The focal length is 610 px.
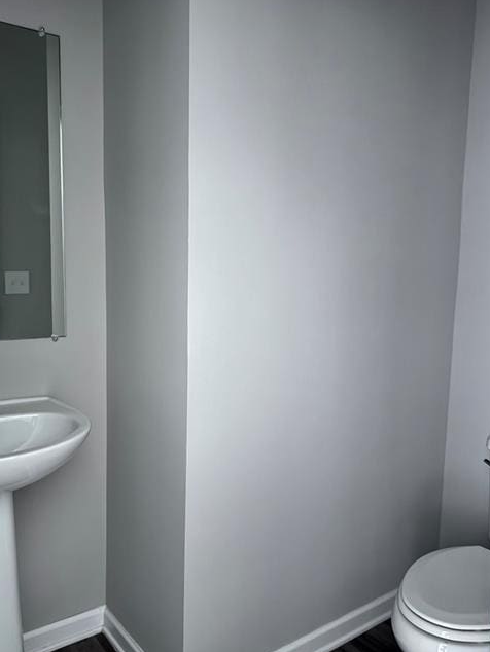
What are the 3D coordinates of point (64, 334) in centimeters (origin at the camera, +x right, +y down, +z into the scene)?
(-59, 3, 200)

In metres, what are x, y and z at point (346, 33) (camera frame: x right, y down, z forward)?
(0.31, -0.90, 1.90)

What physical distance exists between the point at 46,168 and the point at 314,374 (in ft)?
3.50

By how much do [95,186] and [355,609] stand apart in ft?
5.72

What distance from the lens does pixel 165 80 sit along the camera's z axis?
5.50ft

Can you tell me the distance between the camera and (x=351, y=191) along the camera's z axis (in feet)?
6.49

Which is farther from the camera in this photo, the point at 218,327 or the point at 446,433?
the point at 446,433

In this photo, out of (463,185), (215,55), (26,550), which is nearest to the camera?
(215,55)

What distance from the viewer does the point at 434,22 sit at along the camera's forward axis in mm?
2169

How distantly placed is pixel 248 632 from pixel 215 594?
0.69ft

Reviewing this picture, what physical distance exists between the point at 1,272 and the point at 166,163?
63 centimetres

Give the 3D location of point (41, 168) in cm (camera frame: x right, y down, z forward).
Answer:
(-64, -49, 192)

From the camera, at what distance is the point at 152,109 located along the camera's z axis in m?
1.74

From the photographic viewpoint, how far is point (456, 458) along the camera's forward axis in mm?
2416

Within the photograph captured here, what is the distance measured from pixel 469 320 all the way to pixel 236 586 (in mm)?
1302

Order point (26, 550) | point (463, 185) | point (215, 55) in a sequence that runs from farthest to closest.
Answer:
point (463, 185) > point (26, 550) > point (215, 55)

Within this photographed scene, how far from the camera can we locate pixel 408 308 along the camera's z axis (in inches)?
87.8

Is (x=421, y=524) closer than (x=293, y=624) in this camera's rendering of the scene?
No

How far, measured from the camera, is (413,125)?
2.15 metres

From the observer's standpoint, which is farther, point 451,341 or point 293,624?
point 451,341

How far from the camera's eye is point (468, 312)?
2.36 m

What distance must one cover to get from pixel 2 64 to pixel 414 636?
6.49ft

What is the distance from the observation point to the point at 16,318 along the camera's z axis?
191 centimetres
